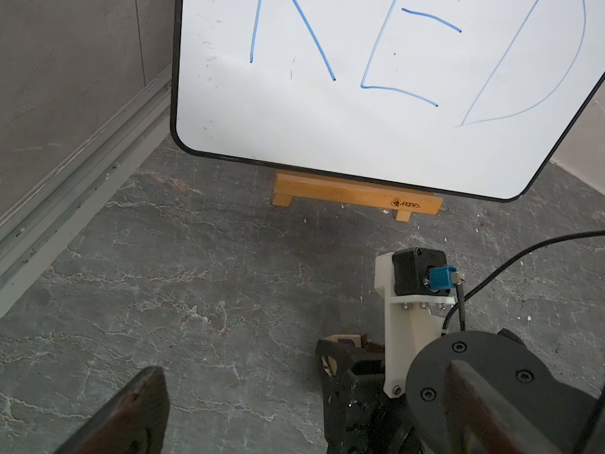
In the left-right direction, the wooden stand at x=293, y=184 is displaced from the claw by 1.0cm to the left.
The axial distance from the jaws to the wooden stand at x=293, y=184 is 24.2cm.
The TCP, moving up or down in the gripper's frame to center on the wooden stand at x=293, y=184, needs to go 5.5cm down.
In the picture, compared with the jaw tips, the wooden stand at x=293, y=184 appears higher.
